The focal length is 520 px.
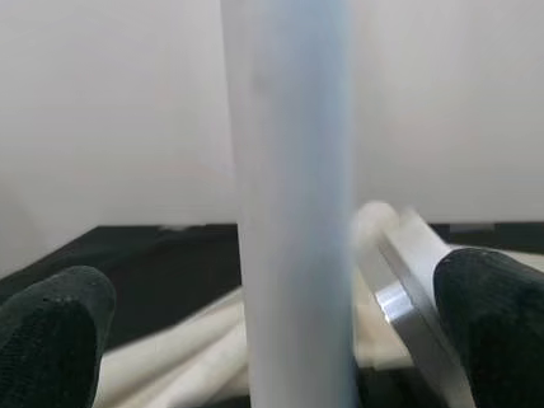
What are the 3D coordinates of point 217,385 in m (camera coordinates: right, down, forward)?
(-0.041, 0.137, 0.387)

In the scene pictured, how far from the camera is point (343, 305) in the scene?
0.385 feet

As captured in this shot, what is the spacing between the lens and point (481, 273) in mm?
90

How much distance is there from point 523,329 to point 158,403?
349 mm

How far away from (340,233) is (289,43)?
0.040 meters

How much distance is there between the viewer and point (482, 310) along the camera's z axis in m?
0.084

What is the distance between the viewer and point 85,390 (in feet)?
0.266

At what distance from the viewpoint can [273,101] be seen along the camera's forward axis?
0.103m

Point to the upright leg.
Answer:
(287, 197)

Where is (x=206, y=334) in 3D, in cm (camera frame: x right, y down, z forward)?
(-5.6, 11.3, 44.4)

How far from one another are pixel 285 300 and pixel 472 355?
0.132 ft

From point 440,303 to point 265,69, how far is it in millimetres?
57

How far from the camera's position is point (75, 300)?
0.081m

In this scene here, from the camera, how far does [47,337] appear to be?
0.071 meters

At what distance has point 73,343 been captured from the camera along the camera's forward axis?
0.077m
